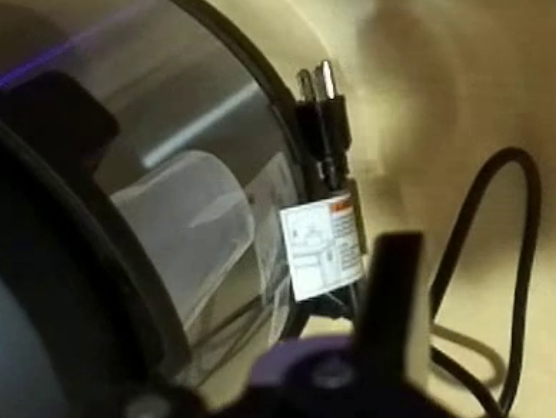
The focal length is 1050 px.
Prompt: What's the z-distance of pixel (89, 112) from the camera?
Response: 42.1 centimetres

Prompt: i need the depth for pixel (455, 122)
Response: 56.1 centimetres

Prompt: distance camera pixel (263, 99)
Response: 54.1 centimetres

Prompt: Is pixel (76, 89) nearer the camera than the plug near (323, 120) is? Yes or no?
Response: yes

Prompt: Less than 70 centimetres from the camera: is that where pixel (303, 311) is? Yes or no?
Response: yes

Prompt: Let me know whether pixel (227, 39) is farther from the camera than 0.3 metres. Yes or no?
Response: yes

